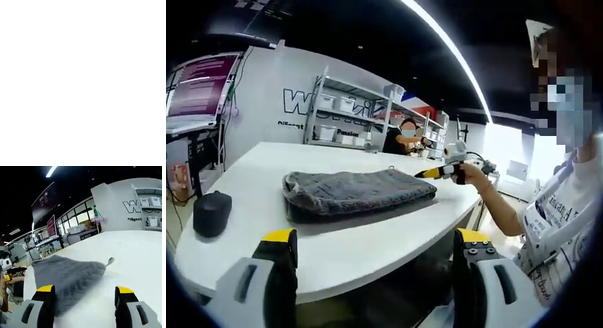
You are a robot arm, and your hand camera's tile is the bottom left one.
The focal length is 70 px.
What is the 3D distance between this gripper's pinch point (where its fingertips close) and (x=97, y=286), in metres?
0.057

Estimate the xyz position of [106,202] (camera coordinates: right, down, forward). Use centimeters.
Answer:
(92.0, -169.0, 214.5)

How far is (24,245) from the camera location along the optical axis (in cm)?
441.6

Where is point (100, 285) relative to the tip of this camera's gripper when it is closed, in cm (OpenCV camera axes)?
(3.0, 3.3, 3.8)

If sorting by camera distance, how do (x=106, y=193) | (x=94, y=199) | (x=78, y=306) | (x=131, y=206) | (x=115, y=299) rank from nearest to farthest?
(x=115, y=299), (x=78, y=306), (x=131, y=206), (x=106, y=193), (x=94, y=199)

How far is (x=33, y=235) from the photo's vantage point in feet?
16.651

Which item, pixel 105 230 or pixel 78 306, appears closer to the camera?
pixel 78 306

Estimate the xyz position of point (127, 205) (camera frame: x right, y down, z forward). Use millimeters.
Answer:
(1567, -1508, 1751)

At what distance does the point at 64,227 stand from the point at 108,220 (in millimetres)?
4056

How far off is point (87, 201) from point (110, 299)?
4.131m

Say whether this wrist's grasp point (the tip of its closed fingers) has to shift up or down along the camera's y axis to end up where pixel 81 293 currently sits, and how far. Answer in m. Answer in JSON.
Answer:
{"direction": "down", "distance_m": 0.045}

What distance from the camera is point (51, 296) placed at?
0.069 m

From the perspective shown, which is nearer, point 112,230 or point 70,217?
point 112,230

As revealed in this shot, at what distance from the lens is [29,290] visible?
0.610 ft

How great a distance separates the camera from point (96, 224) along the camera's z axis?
2.598 metres

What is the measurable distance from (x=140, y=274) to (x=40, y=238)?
6.355 meters

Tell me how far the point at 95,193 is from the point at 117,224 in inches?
59.58

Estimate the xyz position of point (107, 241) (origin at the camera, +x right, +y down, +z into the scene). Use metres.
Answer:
(0.203, -0.046, 0.530)

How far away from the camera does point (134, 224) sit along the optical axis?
1.843 metres

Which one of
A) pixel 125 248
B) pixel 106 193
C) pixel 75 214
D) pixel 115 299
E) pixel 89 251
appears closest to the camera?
pixel 115 299

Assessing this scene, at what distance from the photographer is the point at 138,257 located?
0.679 feet

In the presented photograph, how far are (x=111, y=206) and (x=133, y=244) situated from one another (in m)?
2.442

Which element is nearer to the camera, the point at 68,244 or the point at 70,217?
the point at 68,244

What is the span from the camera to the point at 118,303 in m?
0.056

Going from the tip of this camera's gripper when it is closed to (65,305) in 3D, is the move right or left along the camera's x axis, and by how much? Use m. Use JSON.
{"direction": "left", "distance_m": 0.055}

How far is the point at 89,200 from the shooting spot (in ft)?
10.495

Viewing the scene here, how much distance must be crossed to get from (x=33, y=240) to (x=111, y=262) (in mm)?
6359
